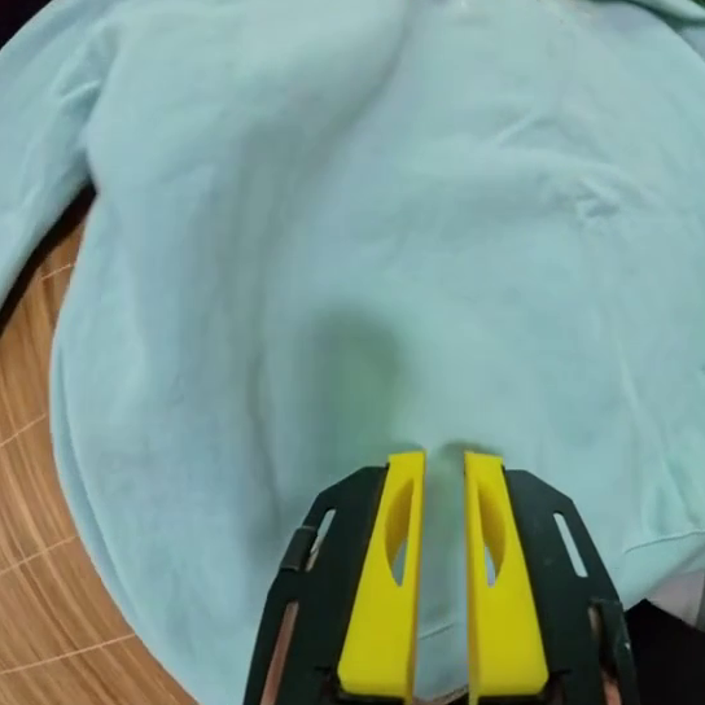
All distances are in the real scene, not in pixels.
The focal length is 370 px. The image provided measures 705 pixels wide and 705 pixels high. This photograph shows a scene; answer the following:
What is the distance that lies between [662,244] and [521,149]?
11.5 centimetres

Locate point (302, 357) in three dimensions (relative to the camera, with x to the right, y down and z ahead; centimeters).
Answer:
(-2.2, 0.2, 16.8)

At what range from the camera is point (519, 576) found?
64 mm

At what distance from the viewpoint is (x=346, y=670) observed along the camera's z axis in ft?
0.164

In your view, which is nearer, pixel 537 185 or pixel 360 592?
pixel 360 592

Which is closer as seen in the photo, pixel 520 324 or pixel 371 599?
pixel 371 599

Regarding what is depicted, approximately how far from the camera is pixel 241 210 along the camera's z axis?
0.169 meters

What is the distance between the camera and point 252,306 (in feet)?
0.551

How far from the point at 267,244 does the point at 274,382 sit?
64 mm

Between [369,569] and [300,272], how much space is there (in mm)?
135

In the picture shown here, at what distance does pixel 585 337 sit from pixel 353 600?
7.25 inches

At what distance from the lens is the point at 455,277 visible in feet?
0.585

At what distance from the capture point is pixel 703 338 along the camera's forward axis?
185 millimetres

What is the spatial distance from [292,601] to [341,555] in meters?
0.017

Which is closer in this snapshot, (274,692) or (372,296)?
(274,692)

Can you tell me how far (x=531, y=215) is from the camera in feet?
0.596

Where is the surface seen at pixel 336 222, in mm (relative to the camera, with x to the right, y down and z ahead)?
(-9, -63, 177)

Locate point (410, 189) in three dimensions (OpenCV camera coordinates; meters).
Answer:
(0.025, -0.082, 0.178)

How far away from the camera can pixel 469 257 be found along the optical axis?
0.179m

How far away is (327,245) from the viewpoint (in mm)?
176

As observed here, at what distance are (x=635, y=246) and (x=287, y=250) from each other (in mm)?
202
